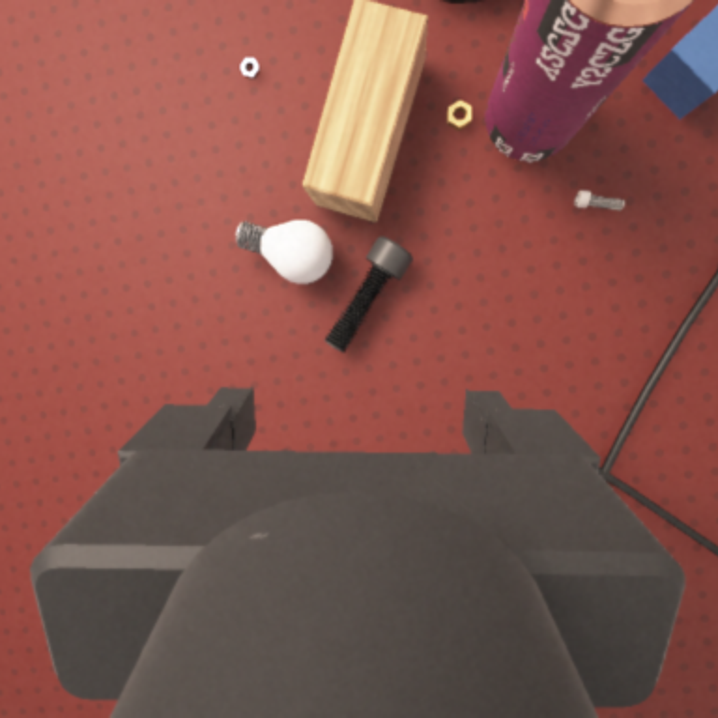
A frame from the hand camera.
From where the fingers are now, what move reaches the nut seen at (459, 109)? Give all three directions. Roughly is fine. Say it as you would aloud. right: two inches / up: five inches / forward: six inches
Estimate the left/right move needed to align the gripper with the nut seen at (247, 64). Roughly is fine. Say it as you would aloud. left: three inches
How far in front of the end effector tip, along its axis, is the nut seen at (247, 64)? Roughly is fine. Say it as you would aloud. seven inches
How close are the fingertips to the bolt seen at (382, 270), distance-wise? Roughly is fine. Say it as you would aloud. five inches
Does the TCP fall short of the bulb seen at (288, 247) after 2 inches along its heading? Yes or no? yes
How would you describe where the can seen at (569, 68) is, relative to the fingers, on all three gripper axes? Roughly is fine. Say it as you would aloud. right: three inches / up: five inches / forward: two inches
